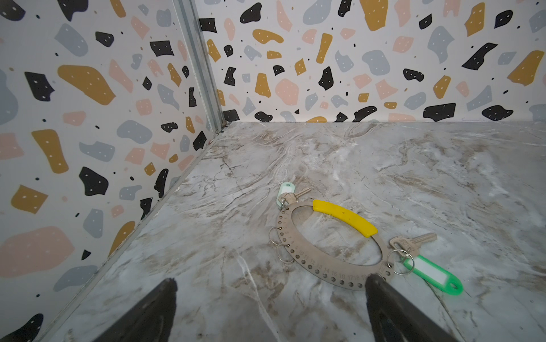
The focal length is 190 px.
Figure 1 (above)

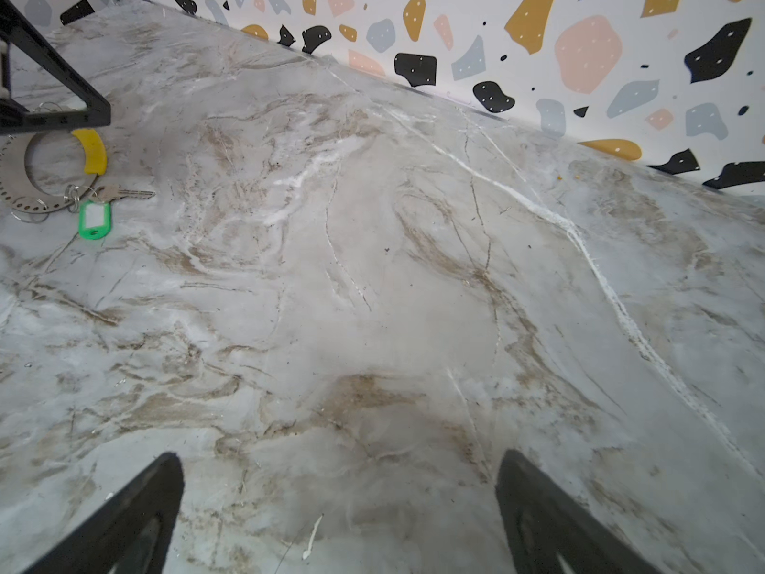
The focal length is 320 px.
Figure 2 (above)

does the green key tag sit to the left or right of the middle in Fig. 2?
left
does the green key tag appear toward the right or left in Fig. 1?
right
